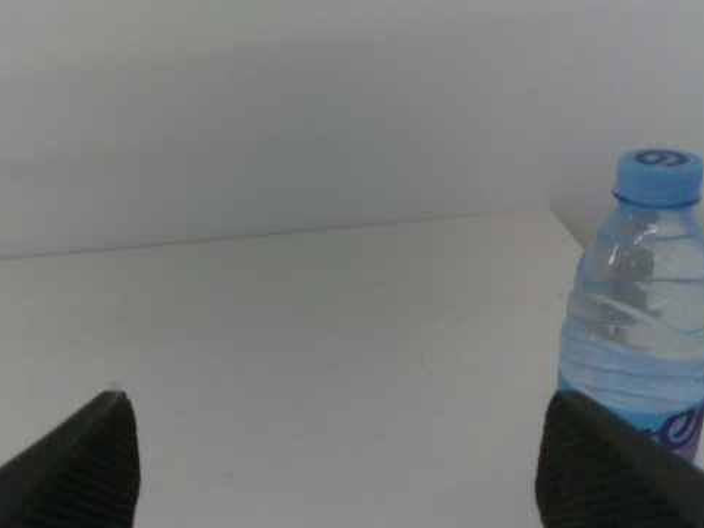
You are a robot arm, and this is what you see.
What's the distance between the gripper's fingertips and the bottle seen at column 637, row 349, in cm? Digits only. 20.0
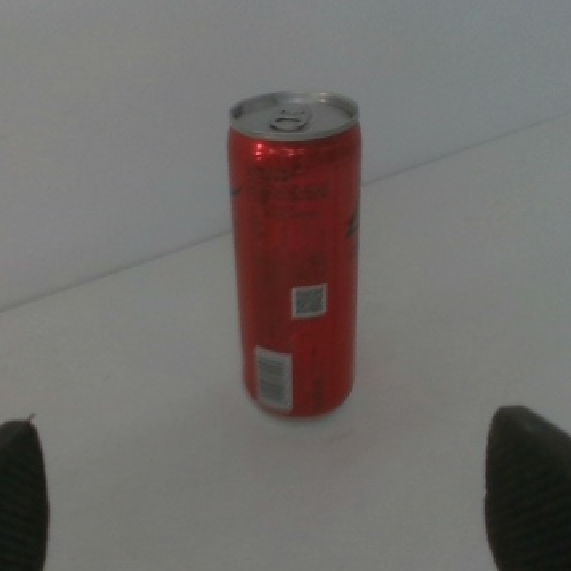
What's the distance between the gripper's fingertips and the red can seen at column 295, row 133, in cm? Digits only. 18.2
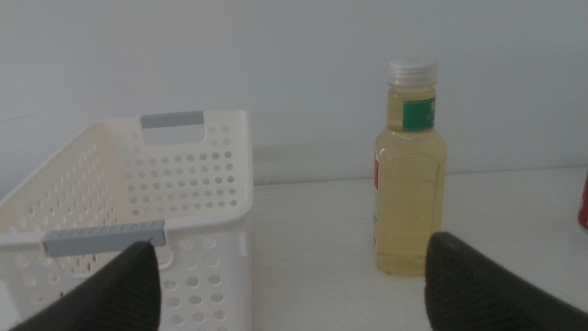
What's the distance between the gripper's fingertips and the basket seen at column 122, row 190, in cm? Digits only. 44.3
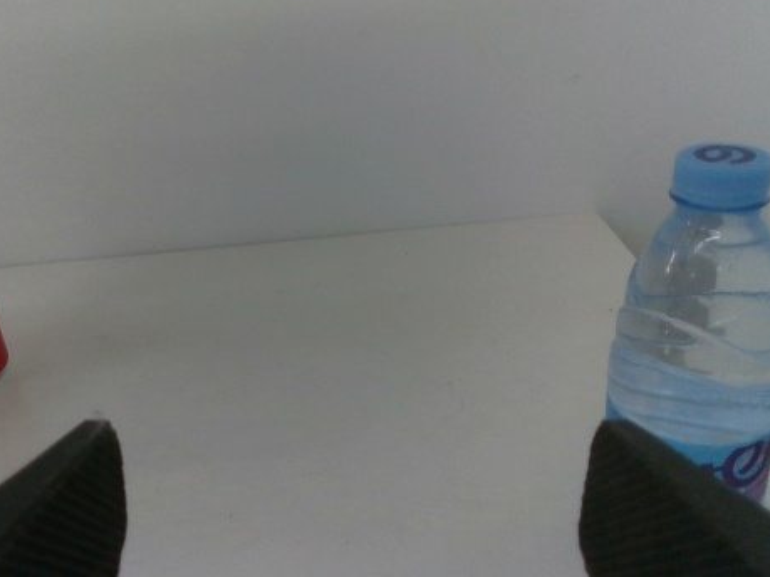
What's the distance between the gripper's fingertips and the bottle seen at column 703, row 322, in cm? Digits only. 19.6
